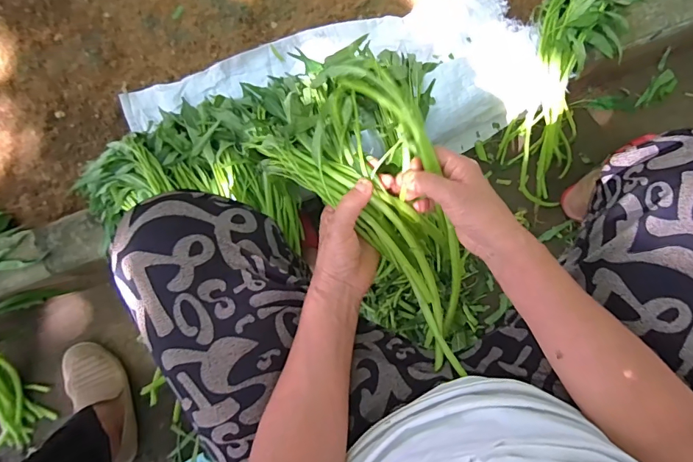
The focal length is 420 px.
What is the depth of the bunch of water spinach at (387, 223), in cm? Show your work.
Opposite edges: (256, 135), (463, 376)
Physical span ≈ 35.7 cm
Span in the image = √((463 - 256)² + (376 - 135)²) = 318 px
Distance from the camera = focal length · physical span / span in the image = 420 · 35.7 / 318 = 47.2 cm
